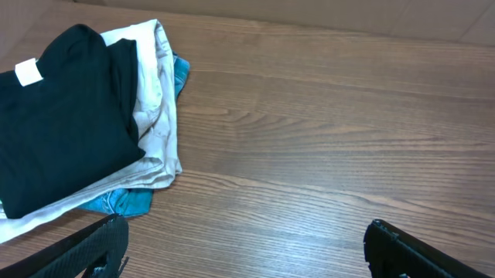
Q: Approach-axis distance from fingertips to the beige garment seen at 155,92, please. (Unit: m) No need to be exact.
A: 0.28 meters.
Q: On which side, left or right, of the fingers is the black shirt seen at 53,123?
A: Left.
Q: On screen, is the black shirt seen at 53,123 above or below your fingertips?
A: Above.
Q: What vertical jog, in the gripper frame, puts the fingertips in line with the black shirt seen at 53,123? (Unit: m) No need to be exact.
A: 0.04 meters down.
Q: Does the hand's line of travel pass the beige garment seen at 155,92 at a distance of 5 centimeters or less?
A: No.
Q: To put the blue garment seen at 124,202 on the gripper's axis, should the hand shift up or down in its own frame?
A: Down.
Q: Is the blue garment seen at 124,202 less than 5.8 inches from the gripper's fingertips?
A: No.
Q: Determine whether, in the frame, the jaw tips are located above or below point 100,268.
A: Above.
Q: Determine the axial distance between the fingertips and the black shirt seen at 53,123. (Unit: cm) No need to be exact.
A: 19 centimeters.
